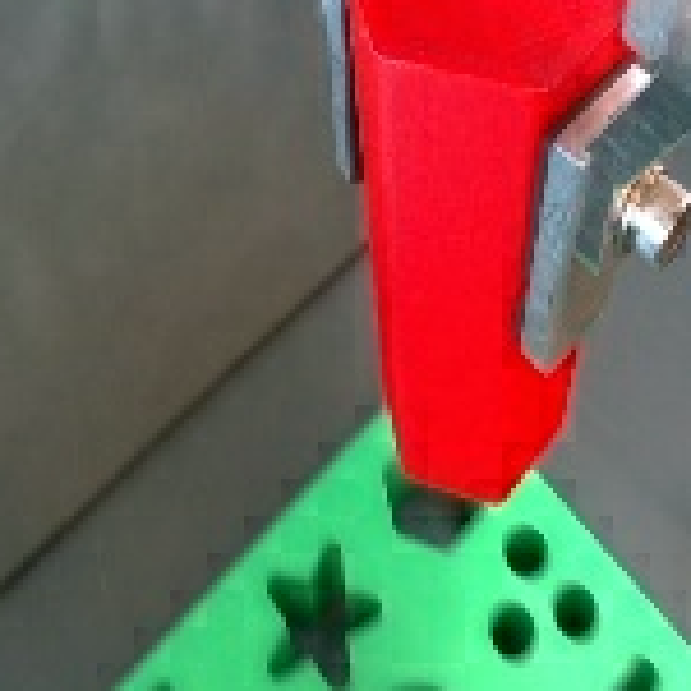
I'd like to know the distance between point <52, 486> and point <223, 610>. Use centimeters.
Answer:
13.1 centimeters
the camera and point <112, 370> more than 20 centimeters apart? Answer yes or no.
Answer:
yes
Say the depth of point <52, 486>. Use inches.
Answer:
16.3 inches
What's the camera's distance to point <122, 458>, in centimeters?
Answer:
43.2 centimeters
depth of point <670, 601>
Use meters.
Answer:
0.380 meters
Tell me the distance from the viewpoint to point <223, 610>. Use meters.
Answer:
0.344 meters
